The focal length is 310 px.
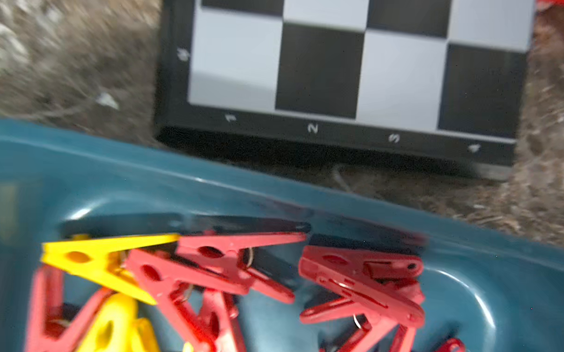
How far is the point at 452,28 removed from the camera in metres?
0.123

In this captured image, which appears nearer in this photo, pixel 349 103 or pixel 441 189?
pixel 349 103

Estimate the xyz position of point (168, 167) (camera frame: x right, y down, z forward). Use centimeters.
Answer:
(-3.0, -0.1, 8.7)

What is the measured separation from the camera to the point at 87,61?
163 millimetres

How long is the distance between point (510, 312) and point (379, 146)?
10.0 cm

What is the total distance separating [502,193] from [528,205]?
1.4 cm

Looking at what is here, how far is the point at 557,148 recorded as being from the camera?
0.145 metres

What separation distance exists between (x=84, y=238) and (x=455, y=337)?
179mm

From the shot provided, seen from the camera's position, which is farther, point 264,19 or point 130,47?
point 130,47

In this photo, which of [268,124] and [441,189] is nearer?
[268,124]

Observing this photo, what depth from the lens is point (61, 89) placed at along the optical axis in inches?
6.39

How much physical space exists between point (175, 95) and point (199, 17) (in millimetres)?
29

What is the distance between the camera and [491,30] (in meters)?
0.122

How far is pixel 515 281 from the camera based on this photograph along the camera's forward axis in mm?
125

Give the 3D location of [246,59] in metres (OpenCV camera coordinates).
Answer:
(-0.013, -0.040, 0.127)

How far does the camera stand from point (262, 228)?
145mm

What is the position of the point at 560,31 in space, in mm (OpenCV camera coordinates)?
(133, -64, 149)

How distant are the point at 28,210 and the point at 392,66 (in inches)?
6.14

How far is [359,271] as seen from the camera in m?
0.130

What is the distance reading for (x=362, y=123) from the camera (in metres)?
0.123

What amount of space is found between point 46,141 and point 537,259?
0.136 metres
